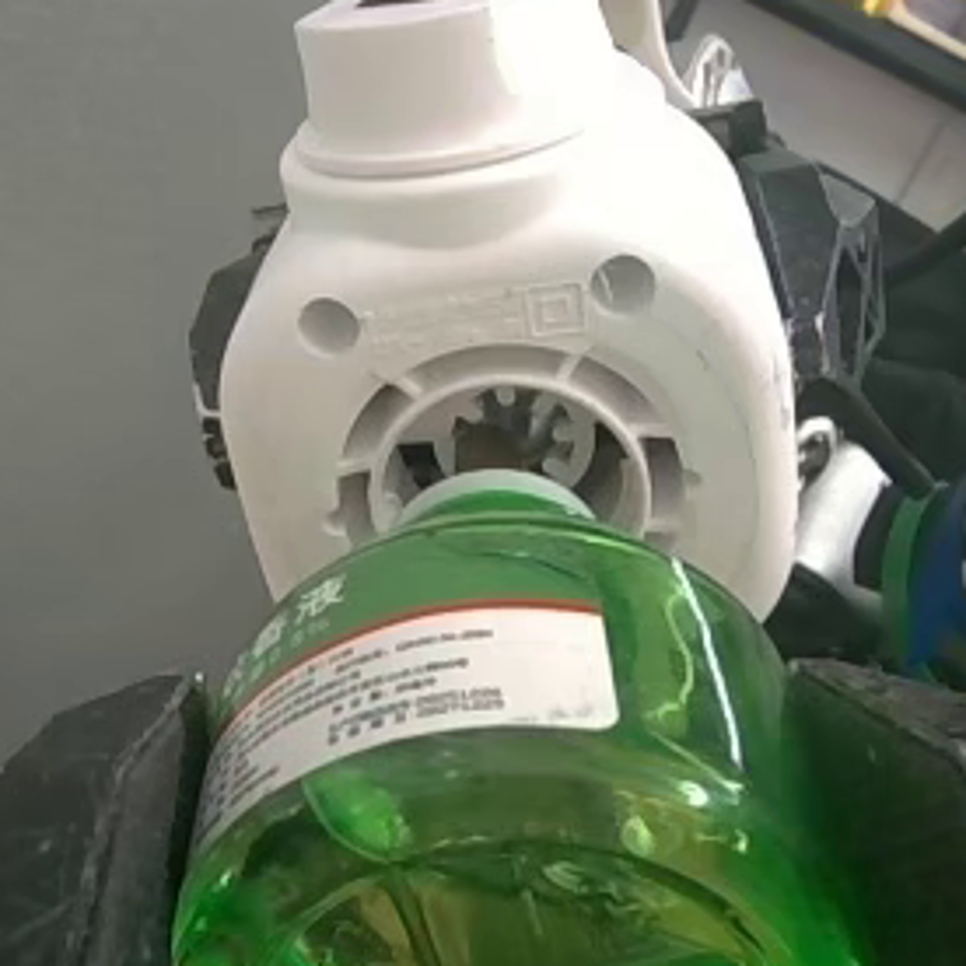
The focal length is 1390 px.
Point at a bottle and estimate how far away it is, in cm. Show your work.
Pixel: (516, 957)
Opposite edges: (178, 947), (796, 769)
Apparent size = √((796 - 178)² + (947 - 769)²) = 643 px
Real size ≈ 4.0 cm
Depth = focal length × real size / apparent size = 1390 × 4.0 / 643 = 8.6 cm
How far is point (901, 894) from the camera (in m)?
0.080
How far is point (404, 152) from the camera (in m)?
0.120
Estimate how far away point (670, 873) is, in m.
0.078
